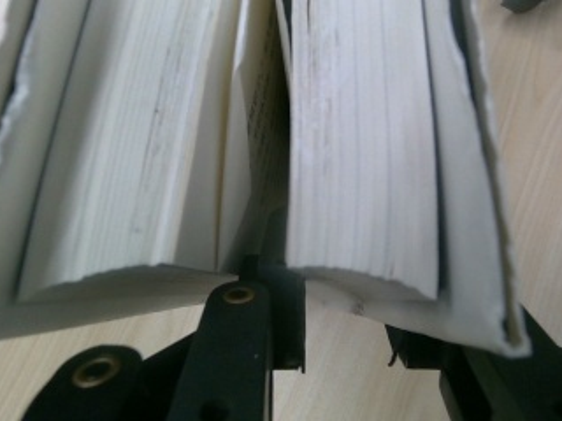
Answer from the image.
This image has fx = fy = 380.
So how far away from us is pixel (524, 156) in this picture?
23.2 centimetres.
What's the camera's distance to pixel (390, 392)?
22.0 centimetres.
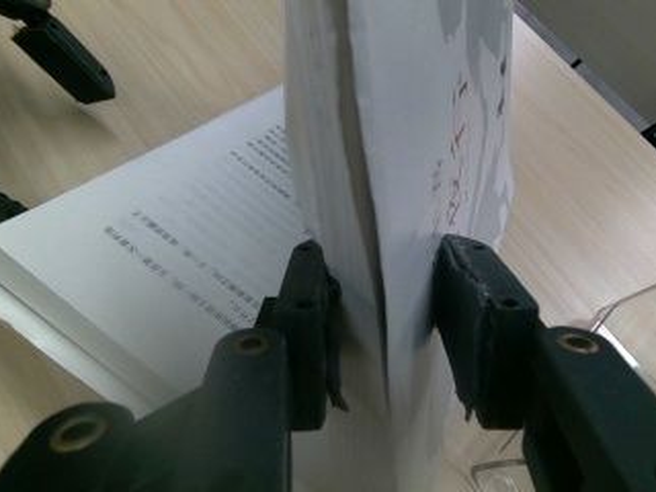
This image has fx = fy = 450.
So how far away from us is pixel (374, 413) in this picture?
9.6 centimetres.
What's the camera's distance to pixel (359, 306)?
8.9 centimetres.
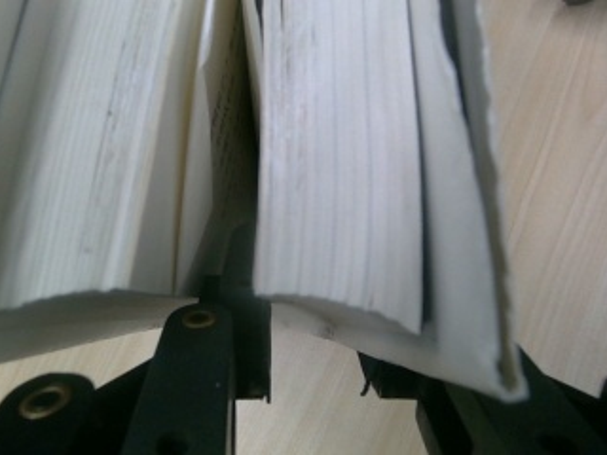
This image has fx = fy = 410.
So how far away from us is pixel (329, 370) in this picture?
23.5 centimetres.
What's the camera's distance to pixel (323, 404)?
23.2 centimetres.
